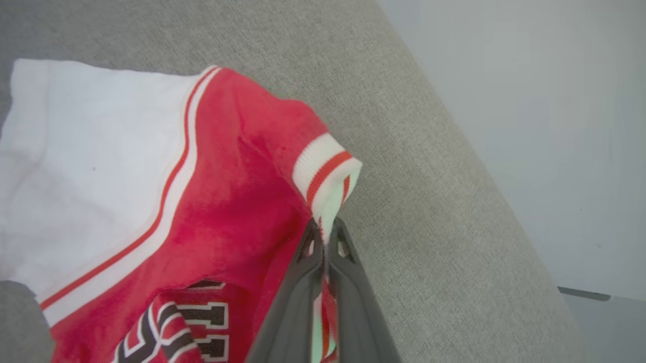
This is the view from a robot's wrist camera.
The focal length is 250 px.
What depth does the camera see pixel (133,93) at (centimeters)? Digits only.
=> 16.6
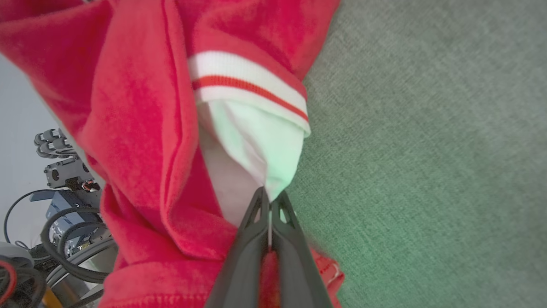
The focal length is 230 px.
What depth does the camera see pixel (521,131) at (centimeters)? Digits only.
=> 8.5
